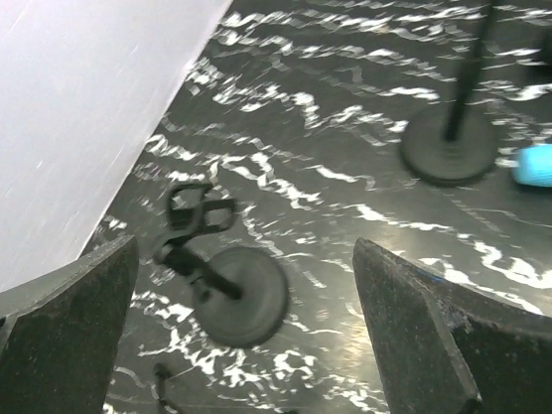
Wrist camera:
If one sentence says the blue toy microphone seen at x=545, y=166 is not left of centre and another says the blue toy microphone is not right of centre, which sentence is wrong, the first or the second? The second
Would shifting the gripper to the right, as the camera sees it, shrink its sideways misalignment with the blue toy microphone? Yes
